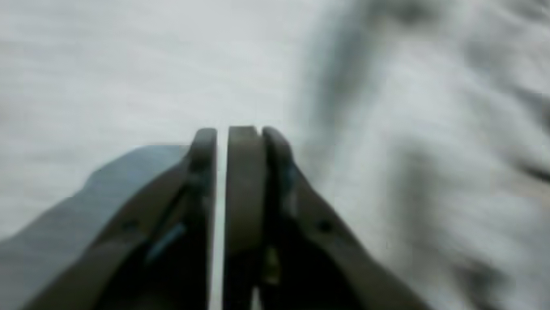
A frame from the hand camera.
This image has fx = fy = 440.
closest to cam between the surface at (537,88) and the spot near (117,47)? the spot near (117,47)
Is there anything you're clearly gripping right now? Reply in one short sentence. No, I can't see anything clearly held in my dark gripper.
How far from the camera would you say the surface at (17,191) is? 141 millimetres
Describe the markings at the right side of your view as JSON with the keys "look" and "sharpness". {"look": "dark grey patches on a pale background", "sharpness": "blurry"}
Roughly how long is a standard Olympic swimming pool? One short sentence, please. An Olympic swimming pool is 50 metres long.
how far away is the surface at (205,49) from the camera in this shot 163 millimetres
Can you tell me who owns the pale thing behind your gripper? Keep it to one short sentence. No, I can't tell who owns it from a photo.
